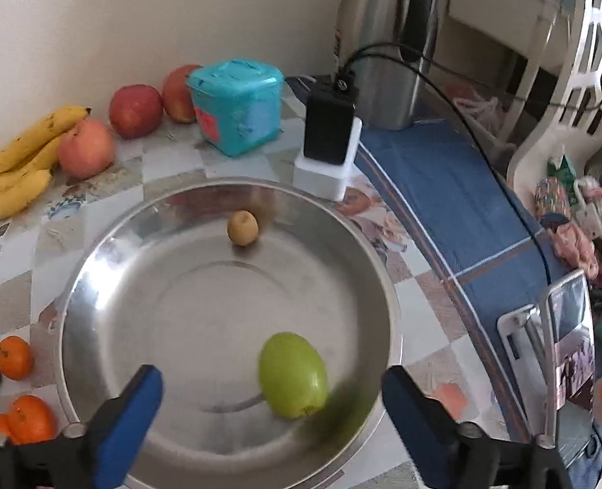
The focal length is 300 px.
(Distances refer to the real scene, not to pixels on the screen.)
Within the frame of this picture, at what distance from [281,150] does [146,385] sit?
28.3cm

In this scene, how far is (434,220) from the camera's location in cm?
27.5

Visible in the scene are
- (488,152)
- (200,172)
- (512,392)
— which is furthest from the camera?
(488,152)

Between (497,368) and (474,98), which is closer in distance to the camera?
(497,368)

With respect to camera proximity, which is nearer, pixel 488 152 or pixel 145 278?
pixel 145 278

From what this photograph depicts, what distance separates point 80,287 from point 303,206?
181 millimetres

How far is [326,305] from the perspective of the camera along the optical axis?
212 millimetres

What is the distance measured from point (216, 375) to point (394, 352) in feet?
0.373

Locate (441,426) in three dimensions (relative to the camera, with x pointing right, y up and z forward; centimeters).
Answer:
(4.1, -4.8, 6.6)

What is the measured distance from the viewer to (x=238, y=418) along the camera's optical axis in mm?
161

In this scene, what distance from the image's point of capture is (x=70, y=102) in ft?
1.022

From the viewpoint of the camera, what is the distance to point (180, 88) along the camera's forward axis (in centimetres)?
31.2

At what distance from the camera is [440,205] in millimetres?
288

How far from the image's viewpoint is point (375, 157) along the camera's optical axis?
0.324 metres

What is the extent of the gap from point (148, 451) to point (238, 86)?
0.975ft

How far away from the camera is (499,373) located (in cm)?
18.7

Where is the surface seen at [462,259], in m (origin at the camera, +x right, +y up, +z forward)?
(0.150, -0.009, 0.250)

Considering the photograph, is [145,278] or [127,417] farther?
[145,278]

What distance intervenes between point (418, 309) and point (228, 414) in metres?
0.157

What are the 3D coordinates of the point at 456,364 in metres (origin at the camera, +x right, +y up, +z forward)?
(0.119, -0.084, 0.190)

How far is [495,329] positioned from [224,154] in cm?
31.6

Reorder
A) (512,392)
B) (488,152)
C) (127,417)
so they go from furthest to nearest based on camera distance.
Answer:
(488,152)
(512,392)
(127,417)

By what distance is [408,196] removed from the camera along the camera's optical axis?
0.290m
